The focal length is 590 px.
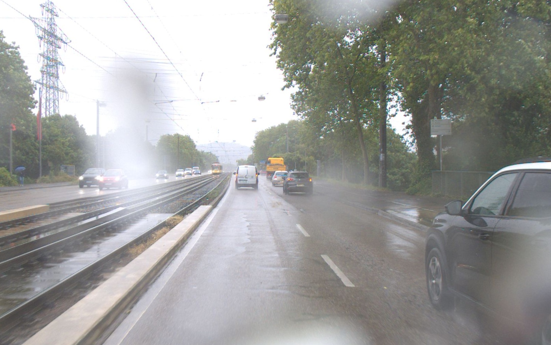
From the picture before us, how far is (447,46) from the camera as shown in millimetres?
23552

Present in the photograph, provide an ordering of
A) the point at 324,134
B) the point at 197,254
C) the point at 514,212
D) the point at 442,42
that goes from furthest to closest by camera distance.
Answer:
the point at 324,134, the point at 442,42, the point at 197,254, the point at 514,212

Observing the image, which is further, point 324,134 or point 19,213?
point 324,134

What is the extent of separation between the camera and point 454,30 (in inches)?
937

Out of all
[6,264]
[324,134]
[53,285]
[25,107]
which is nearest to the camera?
[53,285]

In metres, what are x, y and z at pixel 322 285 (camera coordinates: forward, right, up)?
(8.08, 0.63, -1.46)

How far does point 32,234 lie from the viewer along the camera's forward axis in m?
14.7

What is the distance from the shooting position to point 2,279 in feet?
29.7

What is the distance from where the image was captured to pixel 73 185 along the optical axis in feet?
206

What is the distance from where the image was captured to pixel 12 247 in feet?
39.1

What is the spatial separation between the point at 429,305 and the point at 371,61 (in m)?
40.5

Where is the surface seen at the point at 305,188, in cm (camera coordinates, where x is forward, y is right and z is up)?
(3581, 179, -91)

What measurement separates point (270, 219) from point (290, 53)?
15095 mm

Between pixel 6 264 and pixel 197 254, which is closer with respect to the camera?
pixel 6 264

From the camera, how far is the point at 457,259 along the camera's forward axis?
6.31m

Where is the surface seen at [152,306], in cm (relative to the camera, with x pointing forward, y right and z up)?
(669, -138, -143)

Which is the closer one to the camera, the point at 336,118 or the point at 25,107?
the point at 25,107

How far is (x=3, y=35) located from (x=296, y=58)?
1021 inches

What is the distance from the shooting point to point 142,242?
44.2 ft

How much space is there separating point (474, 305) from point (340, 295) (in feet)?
6.60

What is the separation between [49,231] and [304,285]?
10.2 m

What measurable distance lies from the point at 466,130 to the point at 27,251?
843 inches

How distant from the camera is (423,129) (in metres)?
32.0
